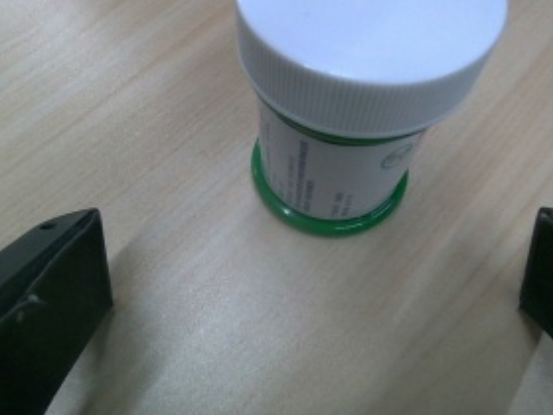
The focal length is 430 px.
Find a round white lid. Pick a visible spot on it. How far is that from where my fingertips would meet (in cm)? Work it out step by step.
Where the fingertips would meet: at (309, 224), depth ≈ 11.4 cm
Round white lid: at (370, 32), depth ≈ 5.8 cm
Forward = object depth - fingertip depth = 5.8 - 11.4 = -5.6 cm
Right of the fingertips ≈ 0.4 cm
Down from the fingertips ≈ -3.0 cm
Total distance = √(forward² + right² + down²) = √((-5.6)² + 0.4² + (-3.0)²) = 6.4 cm
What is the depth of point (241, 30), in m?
0.062
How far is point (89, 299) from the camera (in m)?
0.075
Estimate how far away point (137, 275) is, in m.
0.098
